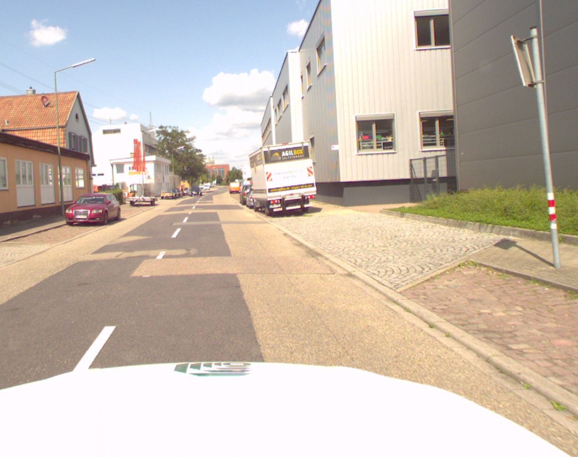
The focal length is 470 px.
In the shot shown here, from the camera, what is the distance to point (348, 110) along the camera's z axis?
23248mm

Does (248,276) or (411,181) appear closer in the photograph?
(248,276)

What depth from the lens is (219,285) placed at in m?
7.13

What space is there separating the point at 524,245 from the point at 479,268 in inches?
74.7

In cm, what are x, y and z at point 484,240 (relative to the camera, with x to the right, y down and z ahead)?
(383, 19, 1055)

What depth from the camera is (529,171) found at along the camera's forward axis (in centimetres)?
1462

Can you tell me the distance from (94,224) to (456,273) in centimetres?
1757

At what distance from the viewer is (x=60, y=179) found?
82.0 ft

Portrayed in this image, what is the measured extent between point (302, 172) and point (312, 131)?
382 inches

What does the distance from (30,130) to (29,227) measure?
20.7 metres

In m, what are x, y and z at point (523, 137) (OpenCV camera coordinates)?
(6.46, -2.62, 14.61)

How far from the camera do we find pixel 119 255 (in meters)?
10.5

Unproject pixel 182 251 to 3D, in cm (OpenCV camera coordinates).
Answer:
(-253, 53, 1072)

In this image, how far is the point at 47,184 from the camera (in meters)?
23.8

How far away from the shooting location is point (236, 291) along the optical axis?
267 inches

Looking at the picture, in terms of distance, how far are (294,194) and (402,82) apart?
7.68 metres

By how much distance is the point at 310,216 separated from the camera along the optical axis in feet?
65.1

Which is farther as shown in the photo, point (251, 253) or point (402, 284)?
point (251, 253)

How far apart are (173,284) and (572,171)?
10438 mm

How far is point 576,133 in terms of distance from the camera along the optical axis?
12.5m

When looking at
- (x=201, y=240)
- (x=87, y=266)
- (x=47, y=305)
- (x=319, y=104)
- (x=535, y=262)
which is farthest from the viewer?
(x=319, y=104)

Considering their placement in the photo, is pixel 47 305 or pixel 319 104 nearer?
pixel 47 305

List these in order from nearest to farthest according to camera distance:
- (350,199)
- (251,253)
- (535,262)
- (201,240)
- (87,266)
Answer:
1. (535,262)
2. (87,266)
3. (251,253)
4. (201,240)
5. (350,199)
